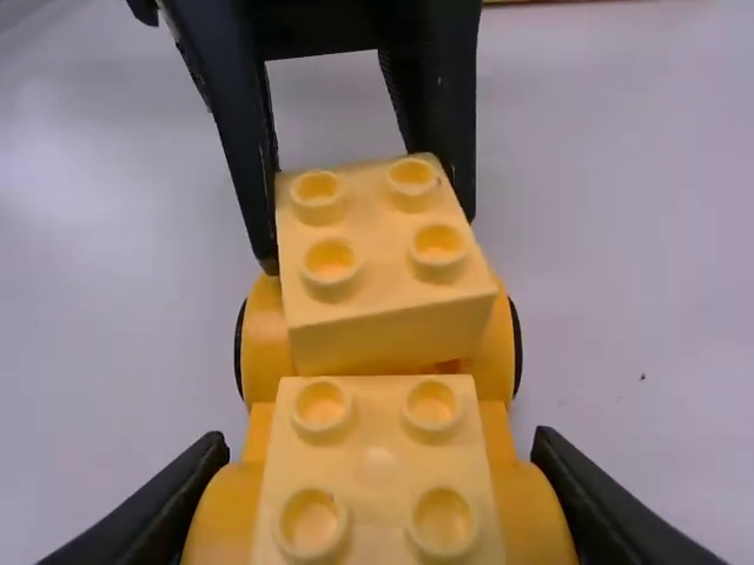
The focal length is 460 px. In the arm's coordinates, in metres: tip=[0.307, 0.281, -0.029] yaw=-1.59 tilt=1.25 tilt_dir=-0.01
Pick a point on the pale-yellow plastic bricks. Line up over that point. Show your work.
Pale-yellow plastic bricks: pixel (379, 465)
Spot straight below the gripper: (381, 457)
Gap right in the picture ≈ 0.000 m
Gap up in the picture ≈ -0.013 m
Picture right, in the arm's axes = (cos(yaw), sin(yaw)) = (cos(-1.59), sin(-1.59)) = (-0.019, -1.000)
Picture up, in the arm's axes = (-sin(yaw), cos(yaw)) = (1.000, -0.019)
Move = gap right × picture right + gap up × picture up = 0.000 × (-0.019, -1.000) + (-0.013) × (1.000, -0.019) = (-0.013, 0.000) m
Goal = tip + move = (0.307, 0.281) + (-0.013, 0.000) = (0.294, 0.281) m
Length of the move = √((-0.013)² + 0.000²) = 0.013 m
Lined up to begin with (within 0.02 m)? 0.013 < 0.02, so yes
